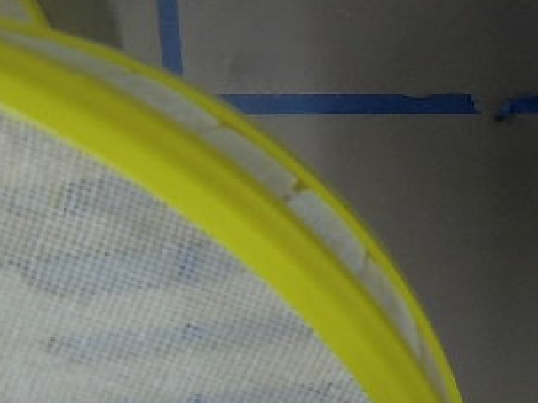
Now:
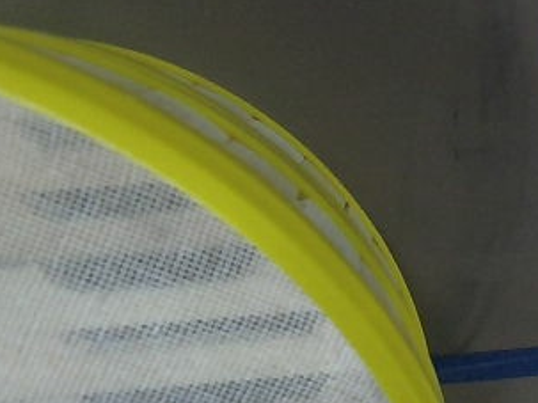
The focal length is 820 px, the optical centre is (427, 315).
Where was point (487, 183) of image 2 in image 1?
out of view
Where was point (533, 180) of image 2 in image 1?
out of view
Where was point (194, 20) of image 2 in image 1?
out of view
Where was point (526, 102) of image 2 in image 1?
out of view
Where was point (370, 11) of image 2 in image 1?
out of view
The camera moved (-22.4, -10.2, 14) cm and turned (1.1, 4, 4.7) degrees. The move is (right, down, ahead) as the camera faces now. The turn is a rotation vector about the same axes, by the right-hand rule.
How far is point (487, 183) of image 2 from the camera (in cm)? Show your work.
Same point in image 1: out of view, so can't triangulate
Estimated depth ≈ 26.5 cm
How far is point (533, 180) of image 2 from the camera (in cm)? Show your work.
Same point in image 1: out of view, so can't triangulate
Estimated depth ≈ 26.6 cm
